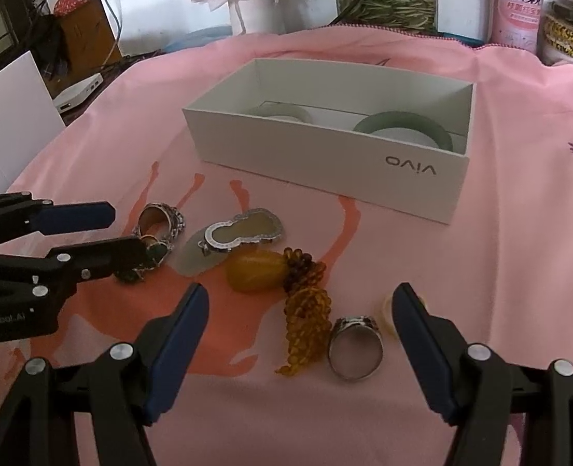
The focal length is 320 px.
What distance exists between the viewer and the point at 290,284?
144 mm

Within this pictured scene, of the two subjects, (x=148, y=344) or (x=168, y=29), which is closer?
(x=148, y=344)

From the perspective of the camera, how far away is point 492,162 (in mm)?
180

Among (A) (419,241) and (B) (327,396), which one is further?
(A) (419,241)

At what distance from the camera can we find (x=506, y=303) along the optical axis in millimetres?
122

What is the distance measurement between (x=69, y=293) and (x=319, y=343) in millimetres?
113

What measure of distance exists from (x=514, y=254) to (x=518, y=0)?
0.902 ft

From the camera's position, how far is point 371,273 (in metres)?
0.15

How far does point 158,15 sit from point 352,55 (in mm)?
437

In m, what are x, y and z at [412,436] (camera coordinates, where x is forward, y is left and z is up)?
(0.099, -0.048, -0.081)

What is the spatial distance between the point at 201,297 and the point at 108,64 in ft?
2.37

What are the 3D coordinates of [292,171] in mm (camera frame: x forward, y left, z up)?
(193, -3, 38)

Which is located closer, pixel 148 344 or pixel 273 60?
pixel 148 344

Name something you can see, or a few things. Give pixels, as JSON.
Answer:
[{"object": "silver ring", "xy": [355, 348]}]

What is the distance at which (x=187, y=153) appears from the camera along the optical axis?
0.25 meters

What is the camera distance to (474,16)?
0.28 meters

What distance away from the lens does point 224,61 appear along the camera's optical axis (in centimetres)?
34.3

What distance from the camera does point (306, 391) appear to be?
0.12 metres
